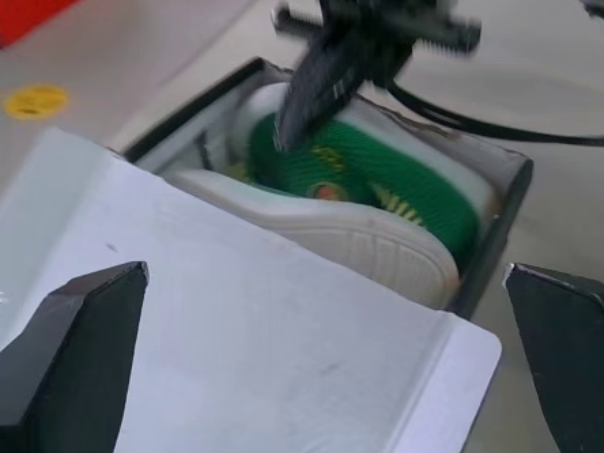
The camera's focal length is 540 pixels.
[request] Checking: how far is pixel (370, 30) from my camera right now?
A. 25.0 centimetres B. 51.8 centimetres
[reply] A
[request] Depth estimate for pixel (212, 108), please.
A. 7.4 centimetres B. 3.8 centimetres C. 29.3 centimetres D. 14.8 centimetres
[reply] C
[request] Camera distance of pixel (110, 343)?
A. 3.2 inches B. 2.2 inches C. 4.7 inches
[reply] A
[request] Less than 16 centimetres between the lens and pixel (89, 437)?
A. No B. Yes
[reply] B
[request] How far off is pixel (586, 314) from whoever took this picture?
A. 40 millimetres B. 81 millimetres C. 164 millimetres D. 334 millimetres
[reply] B
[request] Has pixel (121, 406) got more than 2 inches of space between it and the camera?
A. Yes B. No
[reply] A
